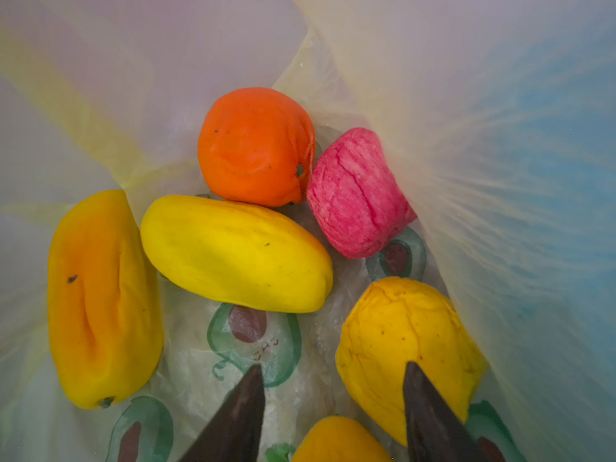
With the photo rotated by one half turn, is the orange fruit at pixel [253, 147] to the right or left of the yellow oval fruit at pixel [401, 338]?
Right.
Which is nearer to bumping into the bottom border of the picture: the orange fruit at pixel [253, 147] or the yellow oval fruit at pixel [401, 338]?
The yellow oval fruit.
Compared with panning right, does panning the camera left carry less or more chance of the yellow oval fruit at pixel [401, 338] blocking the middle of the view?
Less.
